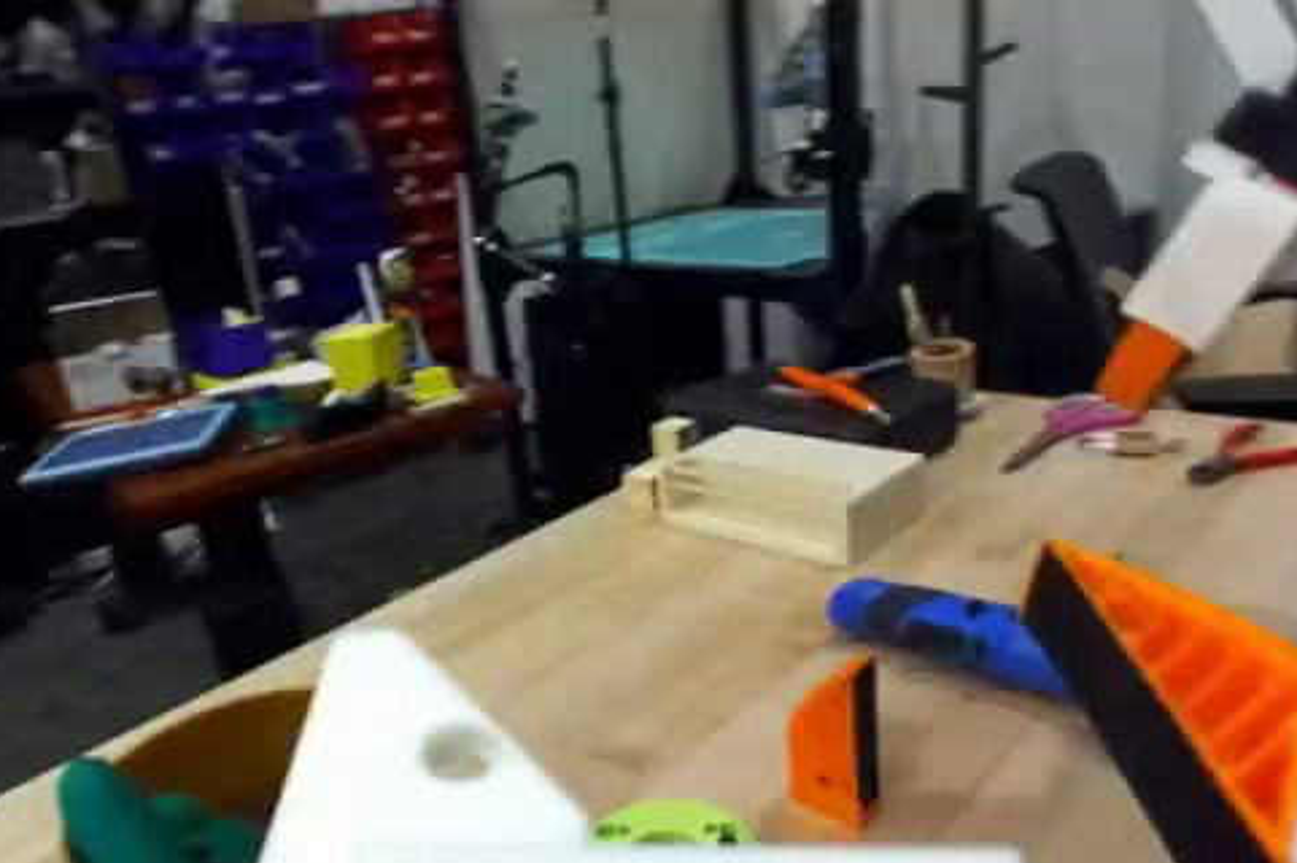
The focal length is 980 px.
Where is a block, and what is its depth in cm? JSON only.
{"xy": [837, 742], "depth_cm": 45.8}
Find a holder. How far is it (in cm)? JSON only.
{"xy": [238, 759], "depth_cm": 46.6}
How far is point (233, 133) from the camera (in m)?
3.40
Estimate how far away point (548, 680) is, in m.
0.63
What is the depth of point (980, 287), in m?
1.71
